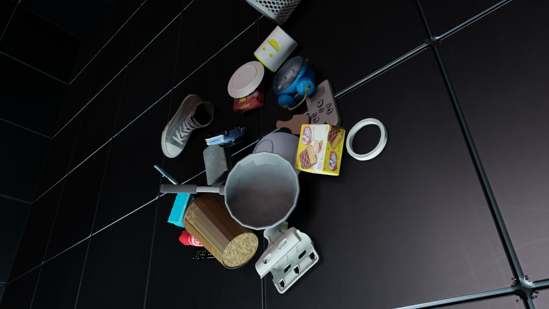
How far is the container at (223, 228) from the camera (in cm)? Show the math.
Endpoints: (192, 201), (250, 259)
True span ≈ 20.2 cm
Span in the image = √((250 - 192)² + (259 - 201)²) = 82 px
Focal length ≈ 390 px
Distance = focal length · true span / span in the image = 390 · 20.2 / 82 = 96.1 cm
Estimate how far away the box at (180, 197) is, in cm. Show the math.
Endpoints: (160, 167), (174, 224)
True span ≈ 16.5 cm
Span in the image = √((174 - 160)² + (224 - 167)²) = 59 px
Distance = focal length · true span / span in the image = 390 · 16.5 / 59 = 109.1 cm
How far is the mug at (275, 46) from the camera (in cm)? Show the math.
Endpoints: (288, 34), (262, 64)
True span ≈ 11.5 cm
Span in the image = √((288 - 262)² + (64 - 34)²) = 40 px
Distance = focal length · true span / span in the image = 390 · 11.5 / 40 = 112.1 cm
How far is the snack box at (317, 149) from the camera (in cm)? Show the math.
Endpoints: (325, 124), (316, 173)
True span ≈ 11.1 cm
Span in the image = √((325 - 316)² + (173 - 124)²) = 50 px
Distance = focal length · true span / span in the image = 390 · 11.1 / 50 = 86.6 cm
